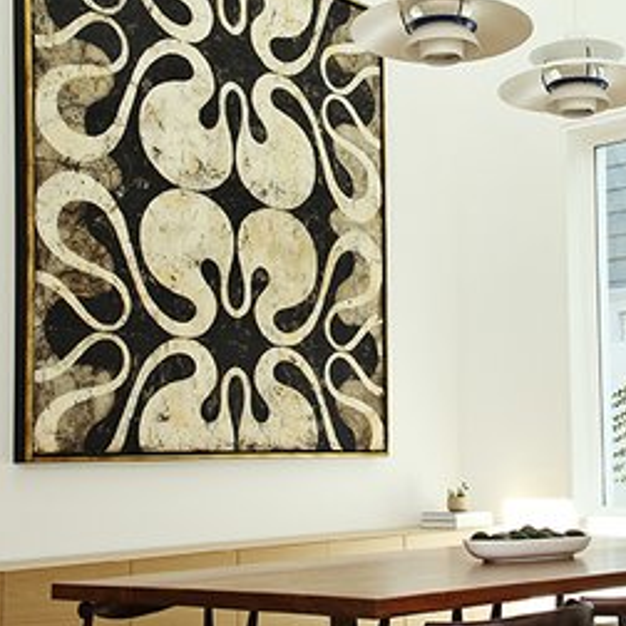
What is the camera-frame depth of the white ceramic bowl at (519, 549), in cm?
405.9
